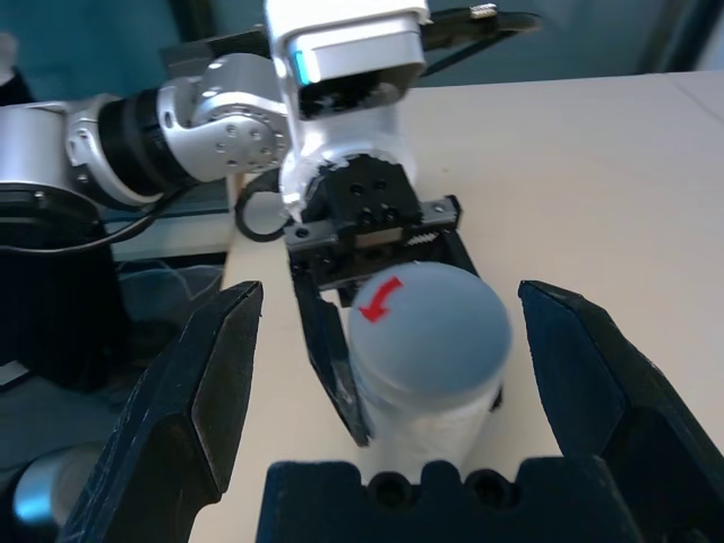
* **camera range to the spot at pixel x=115, y=350:** 1168 mm
* **depth to the spot at pixel x=319, y=390:** 324 mm
* **farther object (the spot at pixel x=632, y=85 | the spot at pixel x=89, y=183):** the spot at pixel x=632, y=85
* **camera-to-spot at pixel x=49, y=51 distance:** 1096 mm
* **viewer distance to the spot at pixel x=563, y=186:** 492 mm
